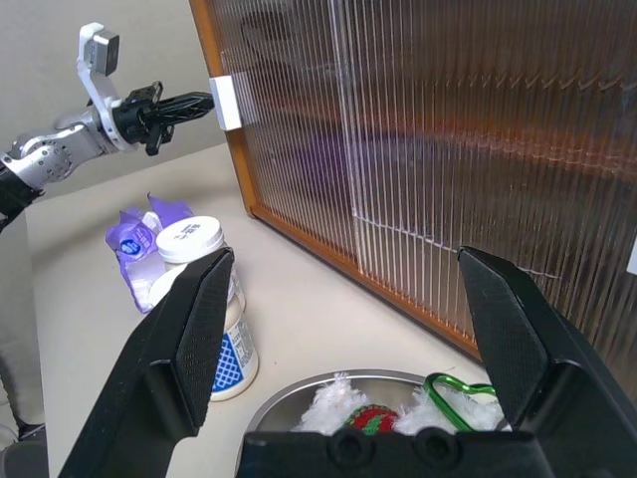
How much deeper does point <295, 154> sit in the image than point <218, 425>? Report lengths in inches.
3.9 inches

Is the camera more than 12 inches away from point <558, 201>?
no

What's farther from the viewpoint: point <557, 342> or point <364, 46>?
point <364, 46>

Compare the depth of point <366, 390> and point <548, 419>; which is closer to the camera?
point <548, 419>

distance from point <218, 425> to point <366, 390>? Report lengths in inches.
4.4 inches

